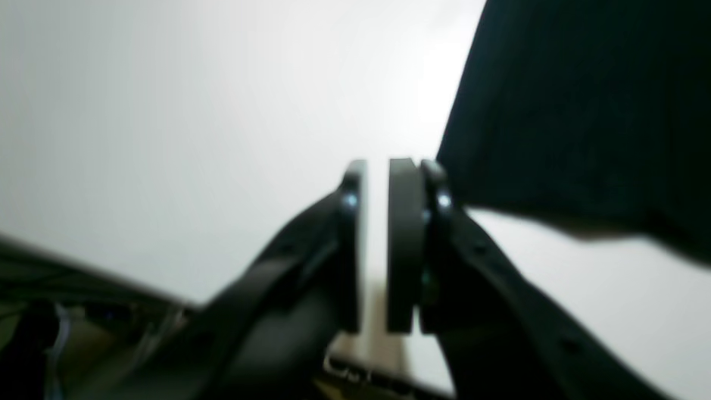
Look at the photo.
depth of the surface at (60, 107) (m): 0.205
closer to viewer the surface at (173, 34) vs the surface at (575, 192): surface at (575, 192)
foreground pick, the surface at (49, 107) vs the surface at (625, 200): surface at (625, 200)
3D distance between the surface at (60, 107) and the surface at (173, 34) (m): 0.063
